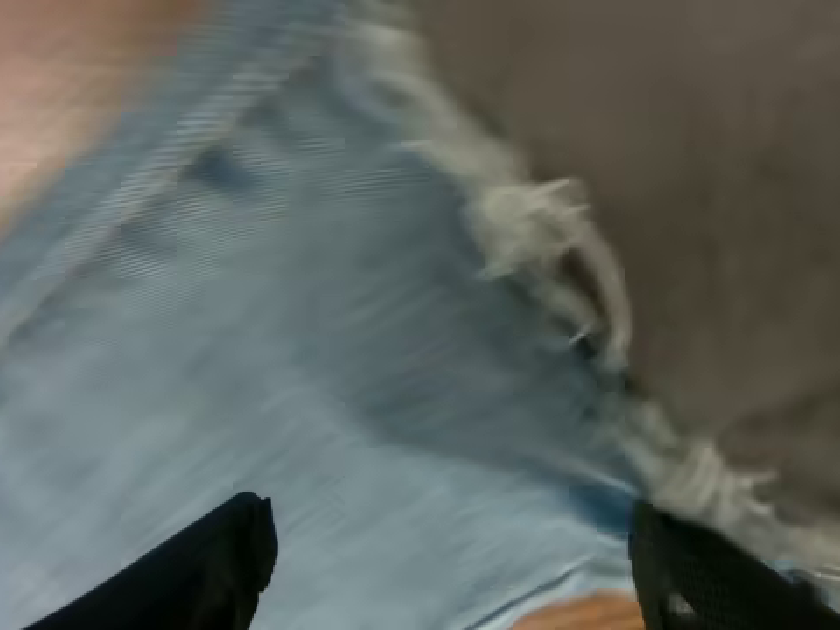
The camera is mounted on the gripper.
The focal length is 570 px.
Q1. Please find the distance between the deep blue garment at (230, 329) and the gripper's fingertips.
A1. The Euclidean distance from the gripper fingertips to the deep blue garment is 5.3 cm.

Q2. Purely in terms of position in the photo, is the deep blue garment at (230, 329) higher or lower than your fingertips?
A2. The deep blue garment at (230, 329) is higher in the photo.

